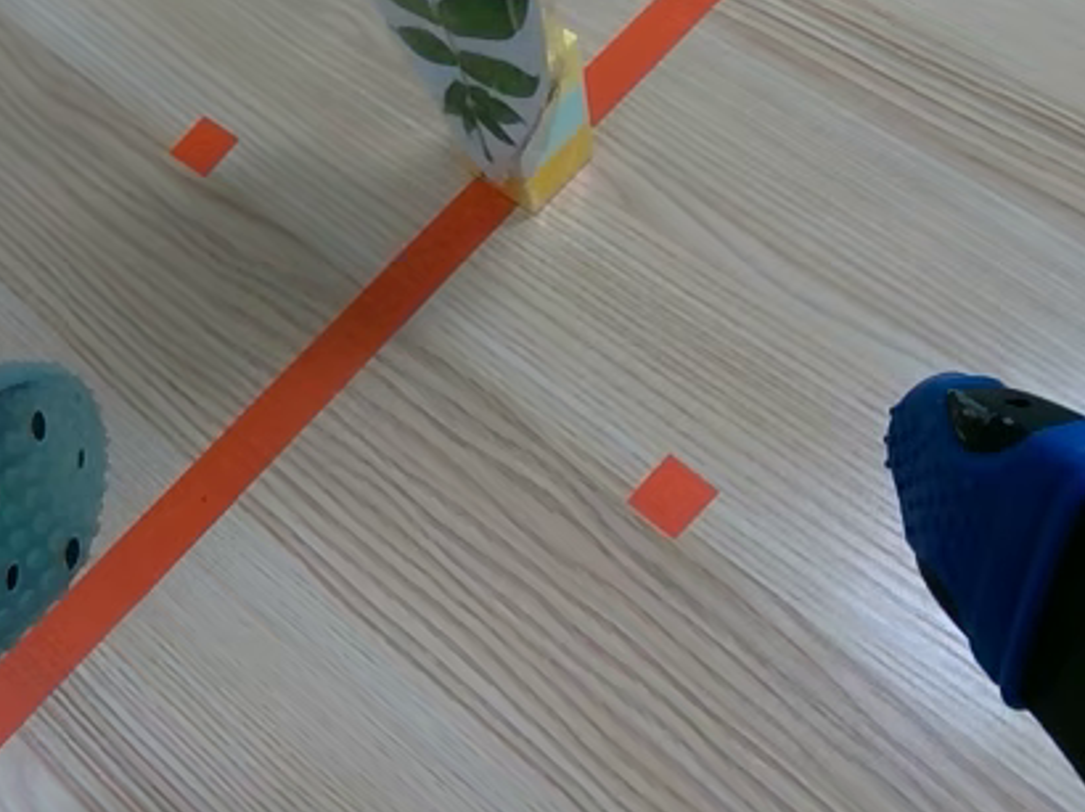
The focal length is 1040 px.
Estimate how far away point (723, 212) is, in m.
0.36
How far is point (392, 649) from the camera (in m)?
0.30
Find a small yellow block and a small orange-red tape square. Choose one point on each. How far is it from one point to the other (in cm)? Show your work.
Small yellow block: at (562, 144), depth ≈ 34.8 cm
Small orange-red tape square: at (673, 495), depth ≈ 31.7 cm
Offset across the image ≈ 12.0 cm
Depth offset = 34.8 - 31.7 = 3.1 cm
Distance = √(offset across the image² + depth offset²) = √(12.0² + 3.1²) = 12.4 cm
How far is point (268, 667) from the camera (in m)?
0.30
